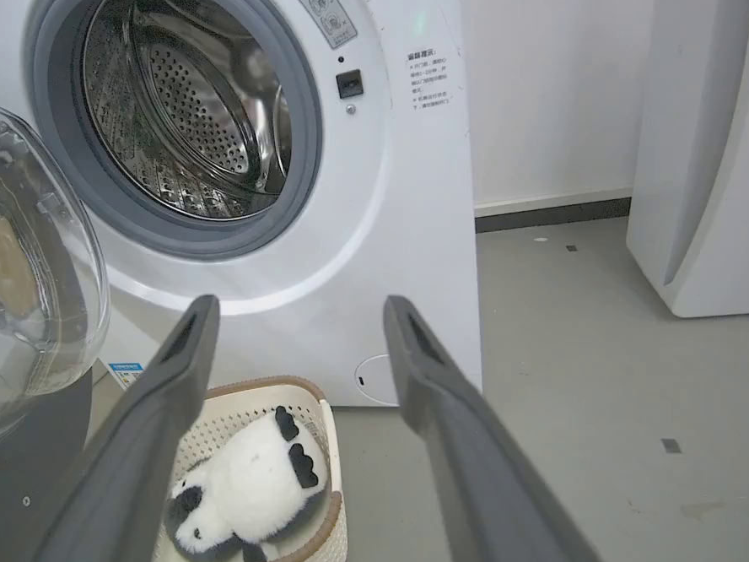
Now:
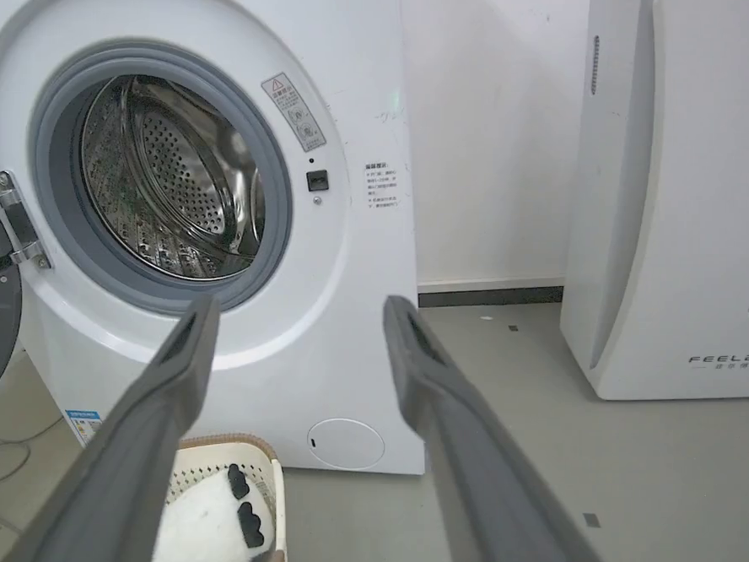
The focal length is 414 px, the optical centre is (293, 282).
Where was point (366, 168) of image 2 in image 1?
[408, 59]
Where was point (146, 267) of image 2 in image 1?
[170, 212]
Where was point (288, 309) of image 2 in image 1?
[326, 241]
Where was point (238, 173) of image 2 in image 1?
[257, 102]
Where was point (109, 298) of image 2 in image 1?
[135, 246]
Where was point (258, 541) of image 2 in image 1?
[312, 481]
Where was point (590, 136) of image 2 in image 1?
[668, 10]
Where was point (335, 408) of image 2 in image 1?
[383, 345]
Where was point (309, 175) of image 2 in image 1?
[339, 78]
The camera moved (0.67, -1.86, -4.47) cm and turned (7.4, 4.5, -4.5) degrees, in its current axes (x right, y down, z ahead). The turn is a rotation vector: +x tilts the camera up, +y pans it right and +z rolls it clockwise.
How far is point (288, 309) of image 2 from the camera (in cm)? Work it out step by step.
Same point in image 1: (326, 241)
Lens distortion: small
With the camera's turn undone = (326, 241) rotated by (-7.4, -4.5, 4.5) degrees = (294, 296)
Shift in y = 296 - 309 = -13 px
Pixels from centre = 296 - 282 = 14 px
Depth = (focal length × move down - pixels from centre × move ahead) / shift = (414 × (-1.86) - 14 × (-4.47)) / (-13) = (-770.04 - (-62.58)) / (-13) = -707.46 / (-13) = 54.4 cm
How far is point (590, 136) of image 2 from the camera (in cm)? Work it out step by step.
Same point in image 1: (668, 10)
Lens distortion: too large to triangulate
Estimated depth ≈ 62.5 cm
